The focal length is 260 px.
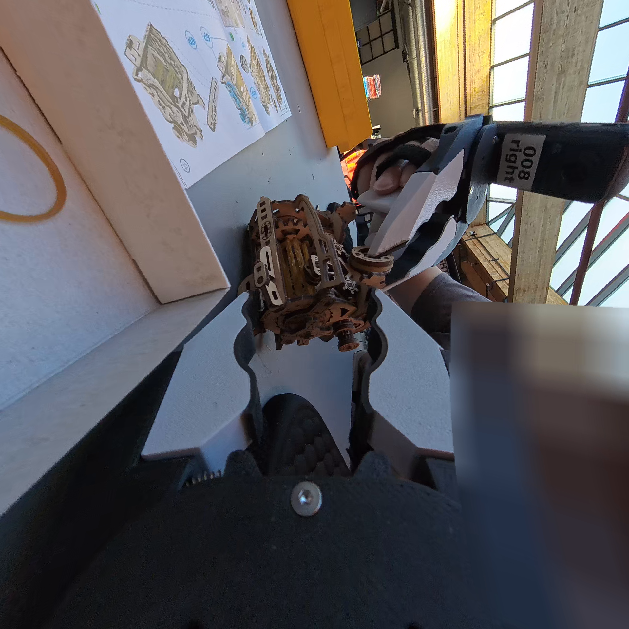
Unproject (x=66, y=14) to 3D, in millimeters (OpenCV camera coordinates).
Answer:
(-61, -74, 65)

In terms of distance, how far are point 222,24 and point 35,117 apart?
0.206m

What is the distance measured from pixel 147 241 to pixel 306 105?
0.505 meters

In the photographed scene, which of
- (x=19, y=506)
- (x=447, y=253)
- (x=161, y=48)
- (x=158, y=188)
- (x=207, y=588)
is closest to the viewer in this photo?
(x=207, y=588)

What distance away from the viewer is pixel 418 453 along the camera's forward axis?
0.202ft

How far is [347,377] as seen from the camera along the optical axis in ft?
1.263

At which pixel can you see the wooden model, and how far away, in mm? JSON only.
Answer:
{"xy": [303, 272], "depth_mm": 141}

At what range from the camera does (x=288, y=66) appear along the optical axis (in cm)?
38.7

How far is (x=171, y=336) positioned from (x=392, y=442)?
6.6 cm

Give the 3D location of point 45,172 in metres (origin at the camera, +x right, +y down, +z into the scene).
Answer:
(-0.078, -0.041, 0.076)

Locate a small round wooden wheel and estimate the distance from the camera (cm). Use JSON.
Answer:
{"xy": [371, 262], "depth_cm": 15.3}

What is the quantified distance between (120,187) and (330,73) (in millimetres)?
610

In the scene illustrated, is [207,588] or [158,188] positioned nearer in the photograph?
[207,588]

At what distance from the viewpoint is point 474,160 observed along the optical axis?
7.43 inches

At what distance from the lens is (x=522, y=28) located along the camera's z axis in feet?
14.492

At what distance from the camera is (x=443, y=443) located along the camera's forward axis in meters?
0.063

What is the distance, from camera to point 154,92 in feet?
0.405

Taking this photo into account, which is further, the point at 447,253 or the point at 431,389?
the point at 447,253

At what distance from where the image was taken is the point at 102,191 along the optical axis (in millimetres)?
87
